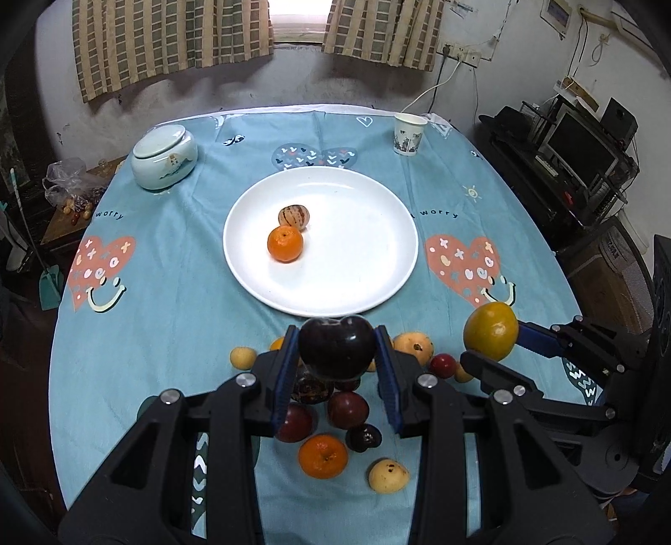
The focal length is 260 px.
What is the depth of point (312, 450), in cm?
18.6
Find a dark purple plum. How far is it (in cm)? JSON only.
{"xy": [336, 346], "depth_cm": 10.6}
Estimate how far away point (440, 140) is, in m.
0.575
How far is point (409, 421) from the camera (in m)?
0.065
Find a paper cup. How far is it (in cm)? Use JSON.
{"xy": [409, 134], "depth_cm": 47.1}
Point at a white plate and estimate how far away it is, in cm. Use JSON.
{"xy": [378, 285], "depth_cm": 31.4}
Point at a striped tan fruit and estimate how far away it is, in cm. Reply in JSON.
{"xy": [295, 216], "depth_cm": 32.2}
